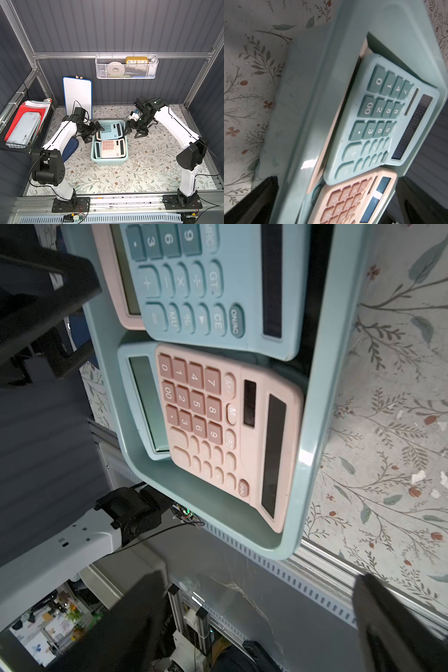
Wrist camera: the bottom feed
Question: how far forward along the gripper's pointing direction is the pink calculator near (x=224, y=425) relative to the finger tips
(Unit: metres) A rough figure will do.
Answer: 0.13 metres.

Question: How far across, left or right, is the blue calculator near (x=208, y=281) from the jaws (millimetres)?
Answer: Left 36 millimetres.

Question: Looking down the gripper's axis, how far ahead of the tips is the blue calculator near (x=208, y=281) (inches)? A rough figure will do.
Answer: 5 inches.

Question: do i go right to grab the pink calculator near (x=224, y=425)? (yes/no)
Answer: No.

